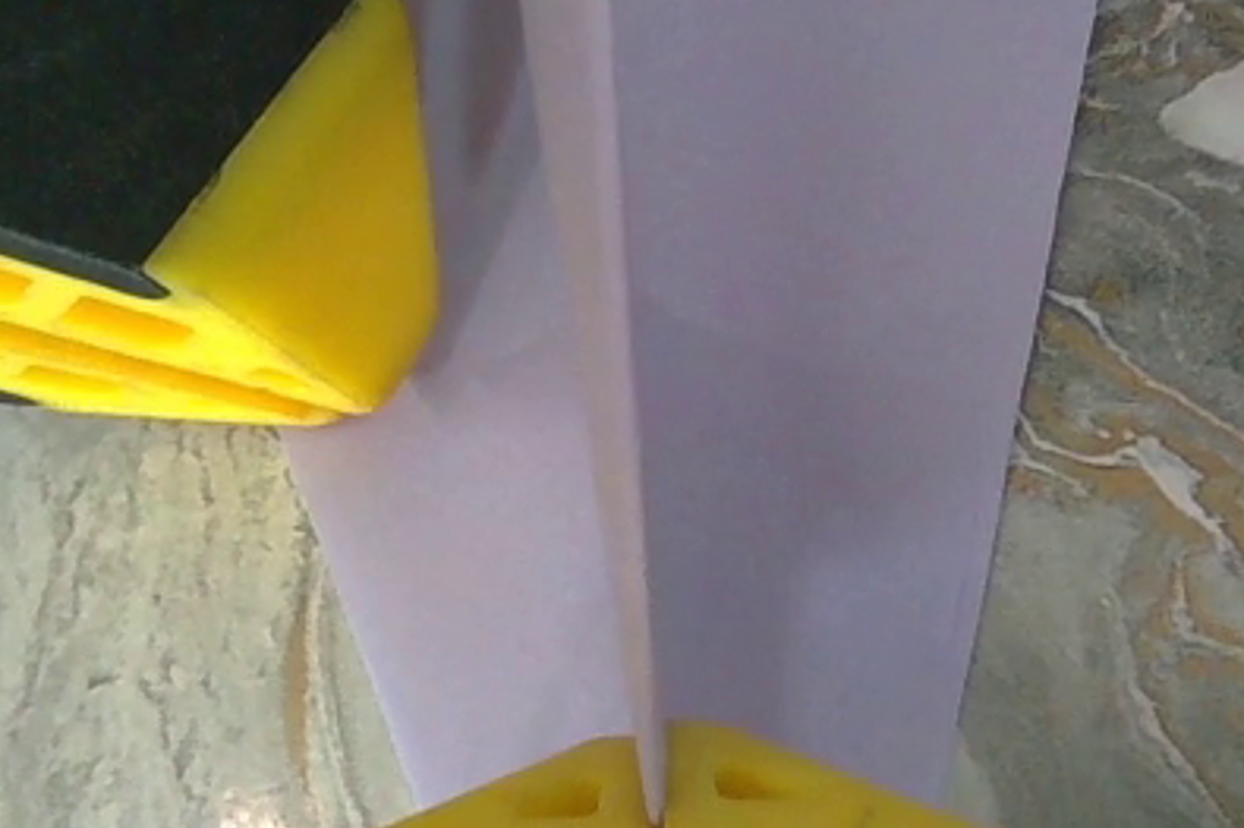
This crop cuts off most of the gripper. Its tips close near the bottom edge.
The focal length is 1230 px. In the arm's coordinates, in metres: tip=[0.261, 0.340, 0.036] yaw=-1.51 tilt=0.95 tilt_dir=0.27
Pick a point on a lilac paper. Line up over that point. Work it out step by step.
Lilac paper: pixel (798, 42)
Where the gripper would land: (718, 815)
Gap right in the picture ≈ 0.014 m
Gap up in the picture ≈ 0.080 m
Picture right, in the arm's axes = (cos(yaw), sin(yaw)) = (cos(-1.51), sin(-1.51)) = (0.061, -0.998)
Picture up, in the arm's axes = (-sin(yaw), cos(yaw)) = (0.998, 0.061)
Move = gap right * picture right + gap up * picture up = 0.014 * (0.061, -0.998) + 0.080 * (0.998, 0.061) = (0.081, -0.009) m
New position = tip + move = (0.261, 0.340) + (0.081, -0.009) = (0.342, 0.331) m
Length of the move = sqrt(0.081^2 + (-0.009)^2) = 0.081 m
Lined up to begin with (within 0.02 m)? 0.081 >= 0.02, so no
